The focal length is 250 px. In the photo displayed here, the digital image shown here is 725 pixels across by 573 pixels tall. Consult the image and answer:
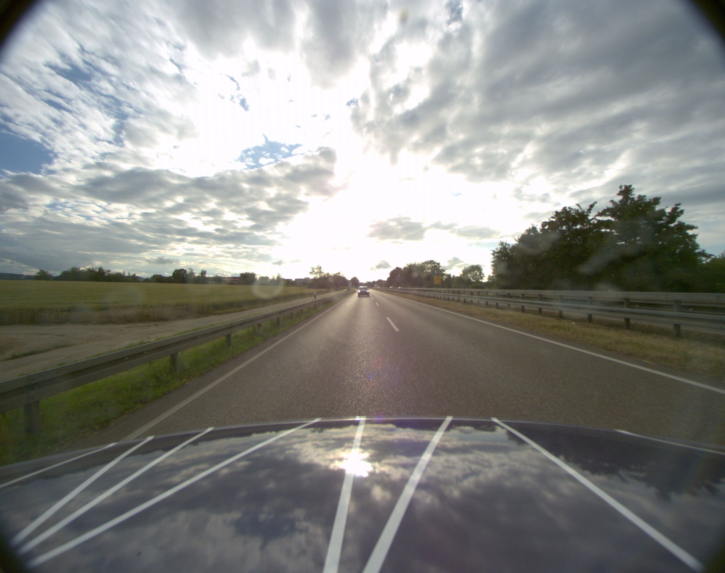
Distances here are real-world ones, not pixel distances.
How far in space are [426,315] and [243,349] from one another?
9091mm

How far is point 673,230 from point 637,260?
4.12 m

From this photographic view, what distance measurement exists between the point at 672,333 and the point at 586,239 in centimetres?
2074

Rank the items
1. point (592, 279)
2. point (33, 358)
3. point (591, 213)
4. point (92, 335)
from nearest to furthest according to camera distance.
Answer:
point (33, 358) < point (92, 335) < point (592, 279) < point (591, 213)

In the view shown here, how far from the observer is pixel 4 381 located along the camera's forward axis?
275 inches

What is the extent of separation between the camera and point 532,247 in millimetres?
31396

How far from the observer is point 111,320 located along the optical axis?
16.3 m

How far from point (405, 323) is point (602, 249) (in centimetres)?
2245

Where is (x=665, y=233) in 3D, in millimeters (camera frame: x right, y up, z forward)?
(21997, 4085, 18556)

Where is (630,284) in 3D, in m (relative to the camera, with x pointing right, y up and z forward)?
(20.29, 0.37, 19.36)

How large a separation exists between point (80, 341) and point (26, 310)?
8.94 m

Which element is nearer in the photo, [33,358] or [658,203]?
[33,358]

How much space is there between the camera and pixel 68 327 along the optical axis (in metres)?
15.1

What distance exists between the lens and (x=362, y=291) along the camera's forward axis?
40273 mm

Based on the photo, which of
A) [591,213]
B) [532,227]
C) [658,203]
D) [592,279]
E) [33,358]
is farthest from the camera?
[532,227]

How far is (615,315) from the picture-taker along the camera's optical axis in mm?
8087

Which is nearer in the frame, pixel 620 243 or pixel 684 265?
pixel 684 265

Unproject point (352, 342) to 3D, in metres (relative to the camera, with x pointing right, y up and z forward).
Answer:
(-0.36, -1.60, 7.72)

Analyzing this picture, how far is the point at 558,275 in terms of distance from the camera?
27130mm

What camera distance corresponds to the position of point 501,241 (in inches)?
1429

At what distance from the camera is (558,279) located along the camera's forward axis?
2708cm

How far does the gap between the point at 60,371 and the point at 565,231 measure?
34.7m
